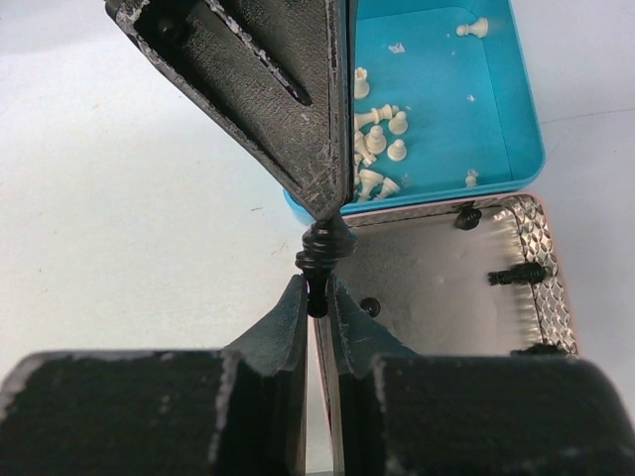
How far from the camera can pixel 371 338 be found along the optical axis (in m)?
0.09

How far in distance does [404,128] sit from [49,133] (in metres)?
0.32

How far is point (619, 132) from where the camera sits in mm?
320

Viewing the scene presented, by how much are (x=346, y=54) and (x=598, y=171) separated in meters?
0.30

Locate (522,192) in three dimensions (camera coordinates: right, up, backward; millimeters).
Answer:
(139, 33, -267)

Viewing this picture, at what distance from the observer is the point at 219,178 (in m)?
0.33

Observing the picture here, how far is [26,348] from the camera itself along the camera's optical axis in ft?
1.04

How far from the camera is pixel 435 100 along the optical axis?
0.33 metres

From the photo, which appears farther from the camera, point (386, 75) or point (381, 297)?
point (386, 75)

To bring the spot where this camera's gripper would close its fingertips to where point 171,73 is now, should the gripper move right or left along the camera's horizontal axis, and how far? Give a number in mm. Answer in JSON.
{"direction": "left", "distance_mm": 43}

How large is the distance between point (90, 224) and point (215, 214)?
0.11 metres

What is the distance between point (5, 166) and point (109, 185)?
0.330 feet

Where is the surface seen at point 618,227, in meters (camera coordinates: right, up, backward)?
(0.238, 0.010, -0.308)

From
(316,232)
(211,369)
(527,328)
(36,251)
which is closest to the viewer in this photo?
(211,369)

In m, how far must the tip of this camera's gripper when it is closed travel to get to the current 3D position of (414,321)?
0.18

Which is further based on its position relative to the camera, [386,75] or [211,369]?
[386,75]

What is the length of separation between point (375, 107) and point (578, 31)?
192 mm

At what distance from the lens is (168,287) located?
1.049 ft

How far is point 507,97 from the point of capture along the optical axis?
1.005ft

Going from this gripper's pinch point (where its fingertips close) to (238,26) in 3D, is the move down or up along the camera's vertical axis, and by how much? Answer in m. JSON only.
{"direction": "up", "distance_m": 0.079}

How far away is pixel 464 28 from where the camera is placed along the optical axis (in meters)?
0.33

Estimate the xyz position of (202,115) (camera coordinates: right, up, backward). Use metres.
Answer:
(-0.105, 0.110, -0.341)

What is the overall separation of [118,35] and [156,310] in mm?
259

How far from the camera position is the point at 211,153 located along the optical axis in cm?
33.6

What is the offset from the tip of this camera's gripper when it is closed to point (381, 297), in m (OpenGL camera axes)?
(0.048, -0.029, -0.157)

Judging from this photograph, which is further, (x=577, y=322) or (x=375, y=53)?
(x=375, y=53)

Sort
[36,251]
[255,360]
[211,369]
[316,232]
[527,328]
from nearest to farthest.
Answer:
1. [211,369]
2. [255,360]
3. [316,232]
4. [527,328]
5. [36,251]
